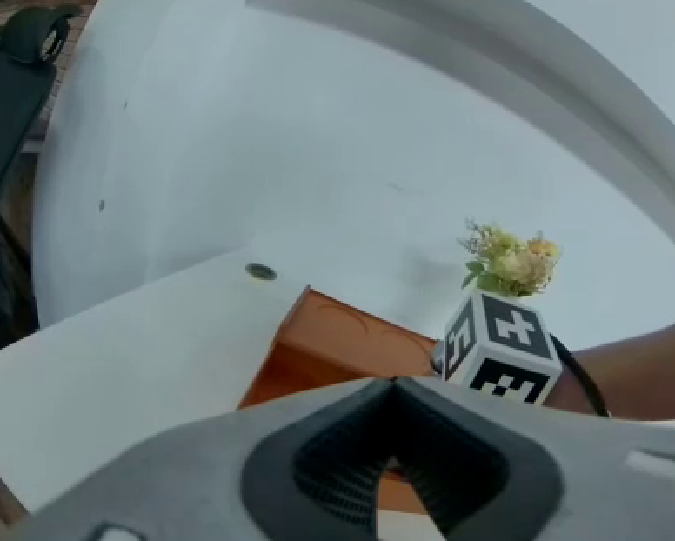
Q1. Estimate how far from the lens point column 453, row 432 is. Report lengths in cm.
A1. 6.5 cm.

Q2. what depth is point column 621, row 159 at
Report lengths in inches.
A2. Estimated at 16.1 in.

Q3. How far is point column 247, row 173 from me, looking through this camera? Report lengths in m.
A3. Roughly 0.627 m.

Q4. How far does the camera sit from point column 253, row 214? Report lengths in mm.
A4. It's roughly 651 mm from the lens.

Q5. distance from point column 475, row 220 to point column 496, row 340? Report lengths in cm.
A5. I get 48.6 cm.

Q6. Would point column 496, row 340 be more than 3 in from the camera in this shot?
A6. yep

